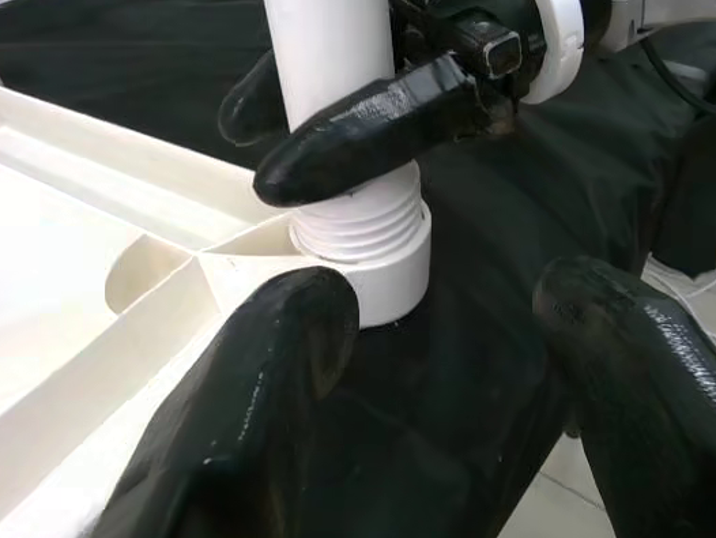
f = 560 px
For this image, is pixel <399, 17> less than 0.4 metres away from the camera? (Y/N)
Answer:
Y
For this image, is pixel <319, 97> less than 0.1 metres away from the camera? (Y/N)
Answer:
N
For this image, is pixel <312, 305> less than 0.2 metres away from the camera? (Y/N)
Answer:
Y
For this image, is pixel <351, 115> less than 0.26 metres away from the camera? (Y/N)
Answer:
Y
For this image, is pixel <413, 347> less than 0.08 metres away from the camera? (Y/N)
Answer:
N
For this image, is pixel <206, 199> less than 0.4 metres away from the camera? (Y/N)
Answer:
Y
How far would I have to move to get from pixel <312, 305> to pixel <206, 199> in a straight line? Roughly is fine. Answer in a sentence.
Answer:
The real-world distance between pixel <312, 305> and pixel <206, 199> is approximately 0.16 metres.
